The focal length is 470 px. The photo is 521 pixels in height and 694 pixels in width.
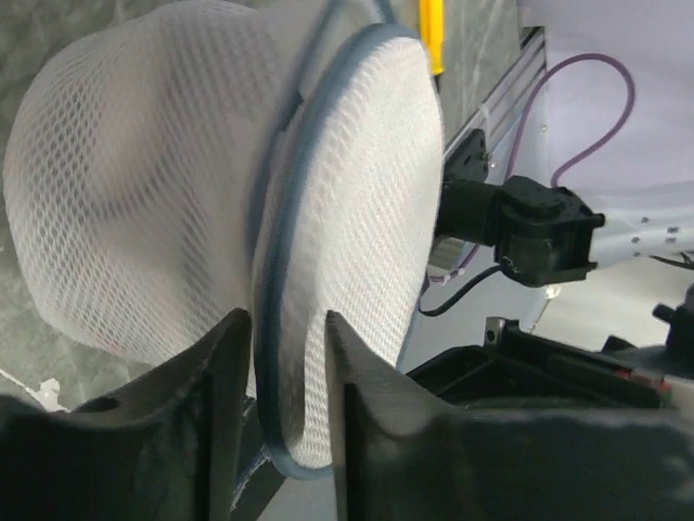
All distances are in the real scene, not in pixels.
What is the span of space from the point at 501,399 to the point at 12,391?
24.5 centimetres

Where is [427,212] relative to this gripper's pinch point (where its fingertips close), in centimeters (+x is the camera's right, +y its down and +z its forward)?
(5.4, -4.0, 6.2)

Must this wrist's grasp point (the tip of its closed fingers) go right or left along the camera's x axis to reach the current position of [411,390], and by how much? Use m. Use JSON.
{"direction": "right", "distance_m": 0.031}

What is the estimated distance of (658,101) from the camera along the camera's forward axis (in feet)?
1.981

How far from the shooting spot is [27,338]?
0.742 feet

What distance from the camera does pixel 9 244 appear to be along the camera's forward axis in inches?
8.25

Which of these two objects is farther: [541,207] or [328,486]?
[328,486]

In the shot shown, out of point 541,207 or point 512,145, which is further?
point 512,145

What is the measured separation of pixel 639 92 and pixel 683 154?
0.335ft

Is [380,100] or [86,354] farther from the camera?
[86,354]

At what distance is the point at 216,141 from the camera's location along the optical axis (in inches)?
5.15

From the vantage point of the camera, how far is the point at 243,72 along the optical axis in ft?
0.420

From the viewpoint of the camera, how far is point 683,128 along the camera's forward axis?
61.1cm

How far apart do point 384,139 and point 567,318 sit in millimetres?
996

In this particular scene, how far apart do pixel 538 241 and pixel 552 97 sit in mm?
351

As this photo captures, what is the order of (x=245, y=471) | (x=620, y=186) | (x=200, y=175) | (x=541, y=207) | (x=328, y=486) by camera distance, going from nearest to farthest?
(x=200, y=175) < (x=245, y=471) < (x=541, y=207) < (x=328, y=486) < (x=620, y=186)

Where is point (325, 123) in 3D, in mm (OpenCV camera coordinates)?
(-6, -35, 120)

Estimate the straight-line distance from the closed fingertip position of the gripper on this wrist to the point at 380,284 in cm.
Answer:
4.3

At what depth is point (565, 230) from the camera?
414 mm

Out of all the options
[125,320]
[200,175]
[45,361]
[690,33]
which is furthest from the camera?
[690,33]

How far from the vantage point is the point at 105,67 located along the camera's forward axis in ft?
0.488

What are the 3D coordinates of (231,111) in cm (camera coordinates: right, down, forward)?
(-3.2, -4.2, 12.9)

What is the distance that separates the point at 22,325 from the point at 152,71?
0.163 meters

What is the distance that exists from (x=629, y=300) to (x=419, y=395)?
1018 millimetres

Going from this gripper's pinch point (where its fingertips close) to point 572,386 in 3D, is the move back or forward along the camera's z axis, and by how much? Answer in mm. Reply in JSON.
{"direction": "forward", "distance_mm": 68}

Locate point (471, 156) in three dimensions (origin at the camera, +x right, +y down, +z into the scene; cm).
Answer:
(13.6, -11.5, 53.5)

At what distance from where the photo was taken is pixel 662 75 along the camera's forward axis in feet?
1.903
